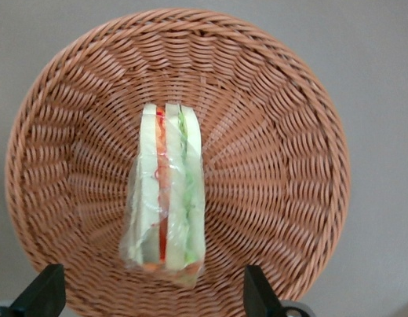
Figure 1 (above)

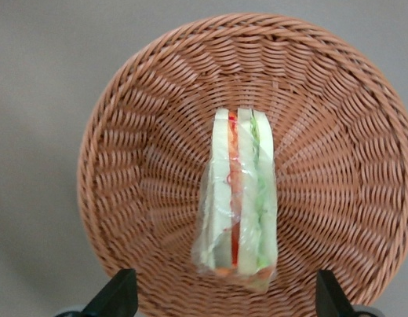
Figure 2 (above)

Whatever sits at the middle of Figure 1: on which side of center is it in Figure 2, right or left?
right
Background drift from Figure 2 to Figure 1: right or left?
left
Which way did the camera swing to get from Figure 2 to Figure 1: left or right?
right
